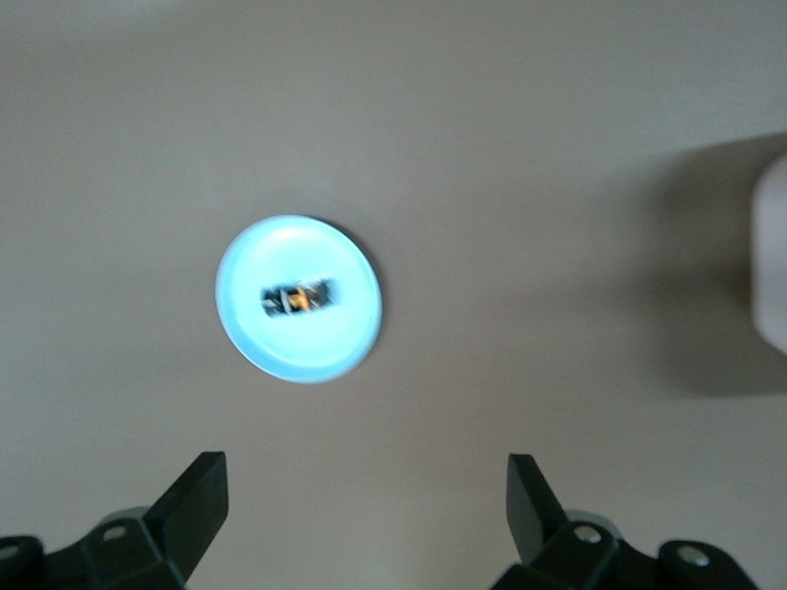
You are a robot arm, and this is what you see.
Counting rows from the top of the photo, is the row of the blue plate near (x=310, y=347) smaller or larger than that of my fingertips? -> smaller
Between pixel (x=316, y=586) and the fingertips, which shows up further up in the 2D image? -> the fingertips
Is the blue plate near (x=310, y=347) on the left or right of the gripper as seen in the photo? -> left
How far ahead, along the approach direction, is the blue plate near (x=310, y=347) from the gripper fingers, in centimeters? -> approximately 38.5 centimeters
